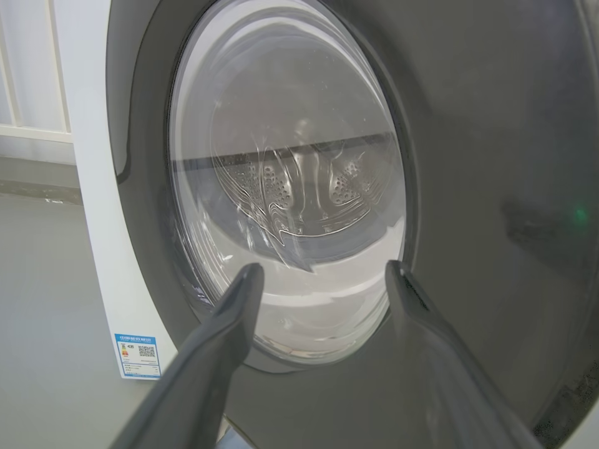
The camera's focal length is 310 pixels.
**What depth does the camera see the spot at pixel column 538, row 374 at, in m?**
Roughly 0.101 m.

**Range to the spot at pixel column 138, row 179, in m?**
About 0.381 m from the camera.

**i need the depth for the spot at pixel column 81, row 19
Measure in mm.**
It's 333 mm away.

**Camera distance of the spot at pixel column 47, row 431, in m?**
Looks like 0.506 m.

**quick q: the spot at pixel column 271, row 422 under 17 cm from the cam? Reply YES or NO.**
NO

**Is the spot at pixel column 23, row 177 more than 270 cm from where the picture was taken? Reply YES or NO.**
NO

